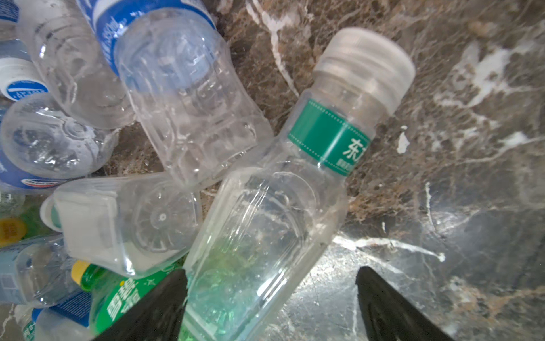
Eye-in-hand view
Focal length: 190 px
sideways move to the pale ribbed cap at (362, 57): Right 36 mm.
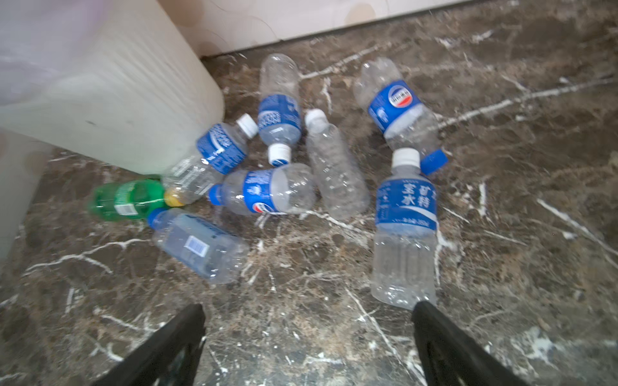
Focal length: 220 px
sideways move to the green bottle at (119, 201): Left 289 mm.
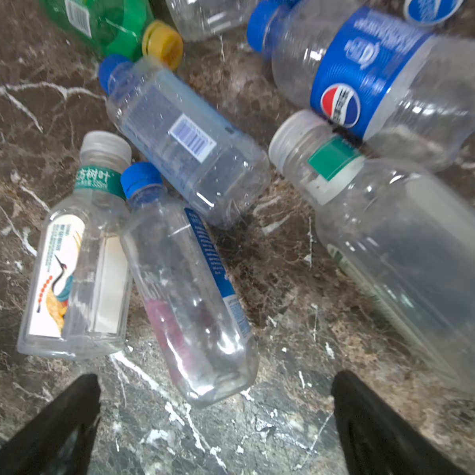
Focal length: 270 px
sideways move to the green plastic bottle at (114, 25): Left 80 mm.
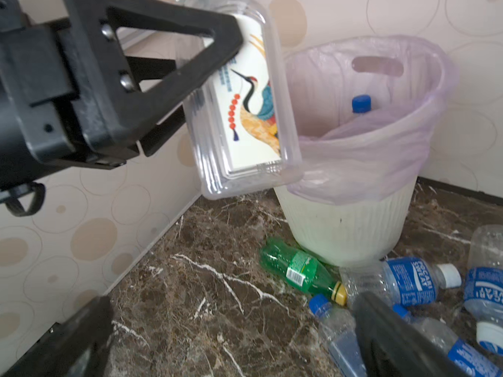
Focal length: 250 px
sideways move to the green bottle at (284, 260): Right 95 mm.
